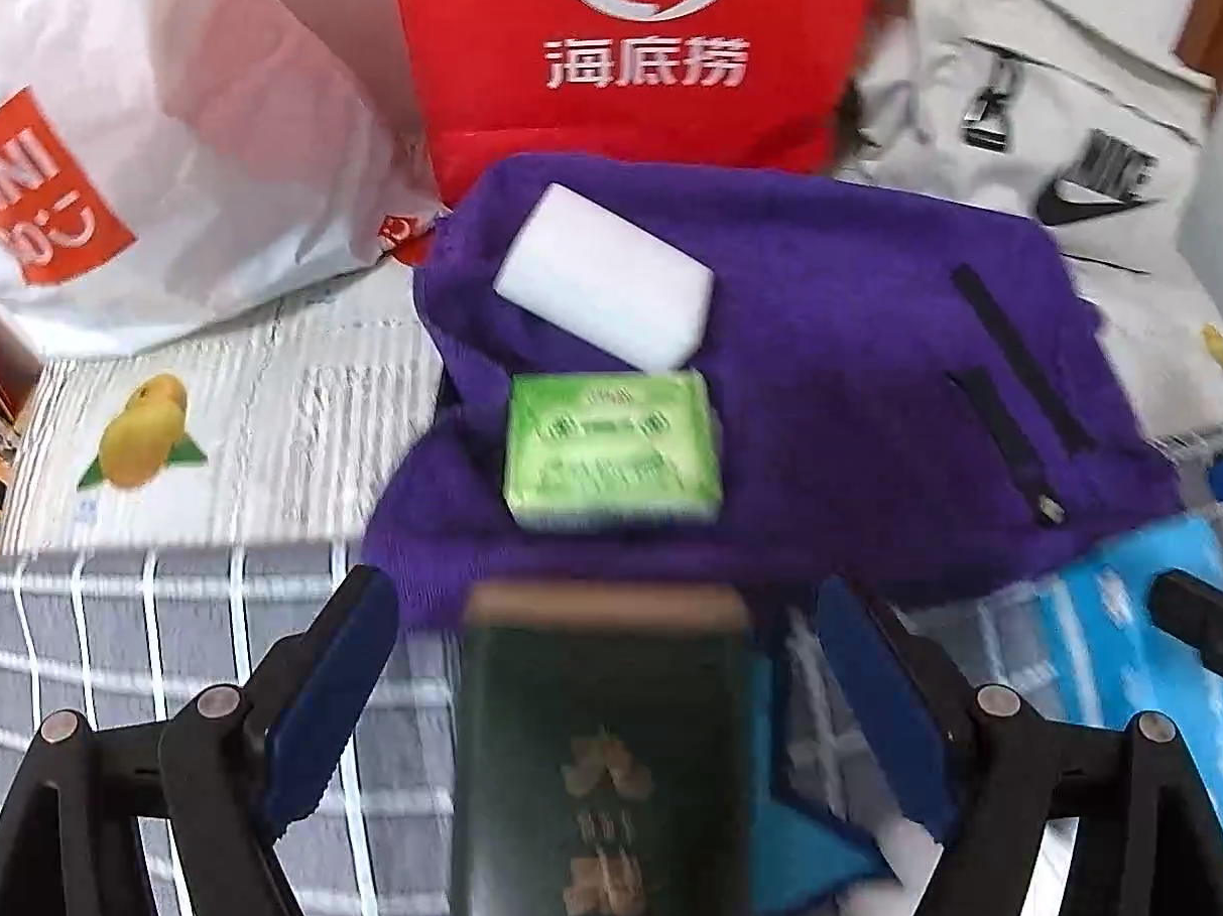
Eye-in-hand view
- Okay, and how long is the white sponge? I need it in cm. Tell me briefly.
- Lengthwise, the white sponge comes in at around 8.6 centimetres.
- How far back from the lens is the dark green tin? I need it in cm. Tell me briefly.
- Measured from the camera, the dark green tin is 13.3 centimetres away.
